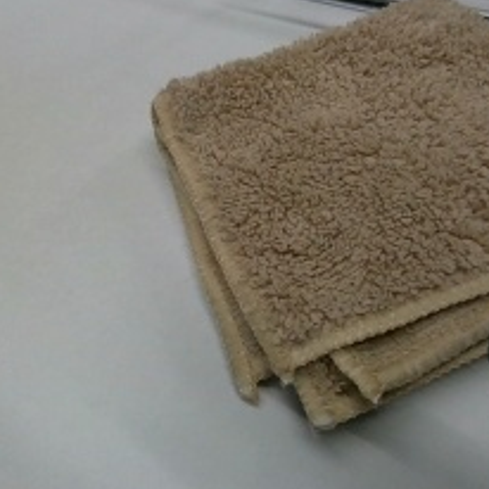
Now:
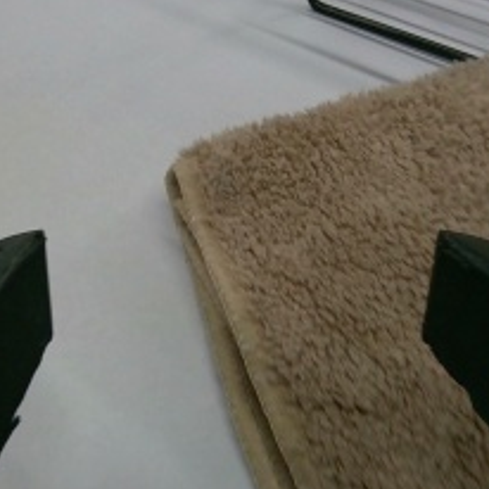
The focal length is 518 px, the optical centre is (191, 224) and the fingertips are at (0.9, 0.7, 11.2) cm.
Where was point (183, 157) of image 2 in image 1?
[160, 94]
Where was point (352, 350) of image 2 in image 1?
[290, 214]
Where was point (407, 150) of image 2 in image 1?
[347, 74]
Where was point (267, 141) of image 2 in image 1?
[227, 76]
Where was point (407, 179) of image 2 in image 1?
[346, 95]
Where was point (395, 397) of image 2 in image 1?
[322, 242]
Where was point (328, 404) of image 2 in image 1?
[267, 250]
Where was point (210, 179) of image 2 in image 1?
[179, 105]
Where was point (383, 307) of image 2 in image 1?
[317, 183]
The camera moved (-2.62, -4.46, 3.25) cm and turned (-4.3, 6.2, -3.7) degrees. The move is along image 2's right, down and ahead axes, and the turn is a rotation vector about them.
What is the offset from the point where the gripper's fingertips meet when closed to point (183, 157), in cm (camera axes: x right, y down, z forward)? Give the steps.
Match in image 1: (160, 94)
Lens distortion: small
With the camera's turn undone = (160, 94) rotated by (4.3, -6.2, 3.7) degrees = (112, 46)
Shift in y = 46 - 157 = -111 px
Pixels from centre = 46 - 224 = -178 px
Depth = (focal length * move down - pixels from centre * move ahead) / shift = (518 * (-4.46) - (-178) * 3.25) / (-111) = (-2310.28 - (-578.5)) / (-111) = -1731.78 / (-111) = 15.6 cm
Right of the camera = (x - centre x) * depth / focal length = (183 - 191) * 15.6 / 518 = -0.2 cm
Down from the camera = (y - centre y) * depth / focal length = (157 - 224) * 15.6 / 518 = -2.0 cm
Offset = (right, down, depth) - fingertips = (-0.2, -2.0, 15.6) - (0.9, 0.7, 11.2) = (-1.1, -2.7, 4.4) cm
Would the fingertips close on that exact spot? no
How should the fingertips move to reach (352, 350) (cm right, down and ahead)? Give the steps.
Match in image 1: (290, 214)
Lens distortion: small
With the camera's turn undone = (290, 214) rotated by (4.3, -6.2, 3.7) degrees = (235, 180)
Shift in y = 180 - 350 = -170 px
Pixels from centre = 180 - 224 = -44 px
Depth = (focal length * move down - pixels from centre * move ahead) / shift = (518 * (-4.46) - (-44) * 3.25) / (-170) = (-2310.28 - (-143)) / (-170) = -2167.28 / (-170) = 12.7 cm
Right of the camera = (x - centre x) * depth / focal length = (352 - 191) * 12.7 / 518 = 3.9 cm
Down from the camera = (y - centre y) * depth / focal length = (350 - 224) * 12.7 / 518 = 3.1 cm
Offset = (right, down, depth) - fingertips = (3.9, 3.1, 12.7) - (0.9, 0.7, 11.2) = (3.0, 2.4, 1.5) cm
Would the fingertips close on that exact spot? no
